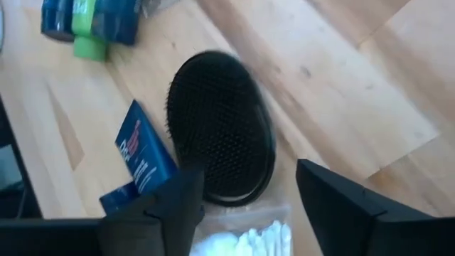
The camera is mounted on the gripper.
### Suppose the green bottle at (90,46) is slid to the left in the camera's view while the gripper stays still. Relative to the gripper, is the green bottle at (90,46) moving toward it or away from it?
Away from it.

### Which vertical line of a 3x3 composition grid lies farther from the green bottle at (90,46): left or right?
Right.

